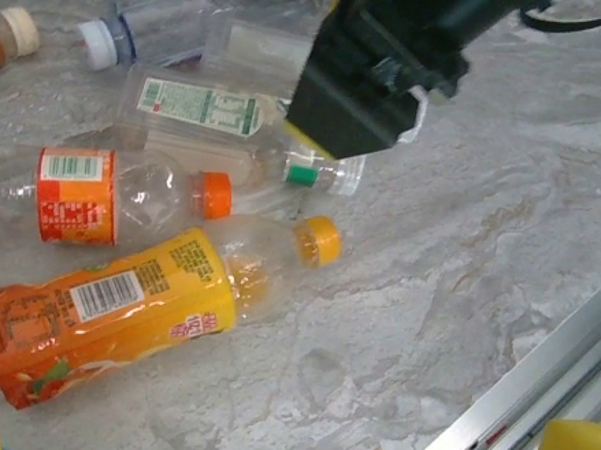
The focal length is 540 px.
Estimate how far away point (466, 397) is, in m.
0.340
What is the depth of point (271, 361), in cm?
33.1
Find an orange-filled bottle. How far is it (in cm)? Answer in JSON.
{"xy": [54, 335], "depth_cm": 25.8}
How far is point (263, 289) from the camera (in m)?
0.319
